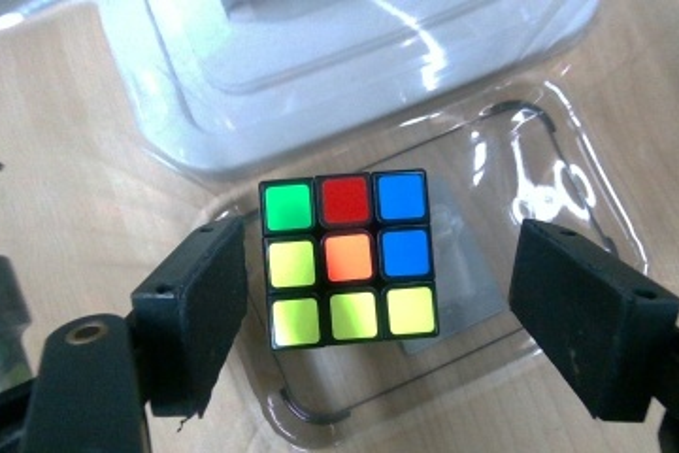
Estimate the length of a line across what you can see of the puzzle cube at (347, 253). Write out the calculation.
Actual span ≈ 5.2 cm
Edges: (340, 174), (355, 341)
Span in pixels = √((355 - 340)² + (341 - 174)²) = 168 px
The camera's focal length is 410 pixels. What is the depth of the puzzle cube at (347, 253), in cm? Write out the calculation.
Distance from the camera = focal length · actual span / span in pixels = 410 · 5.2 / 168 = 12.7 cm
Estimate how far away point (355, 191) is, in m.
0.128
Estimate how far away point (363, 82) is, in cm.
20.4
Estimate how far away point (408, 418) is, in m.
0.189
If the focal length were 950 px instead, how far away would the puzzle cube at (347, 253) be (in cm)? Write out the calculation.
Distance from the camera = focal length · actual span / span in pixels = 950 · 5.2 / 168 = 29.4 cm
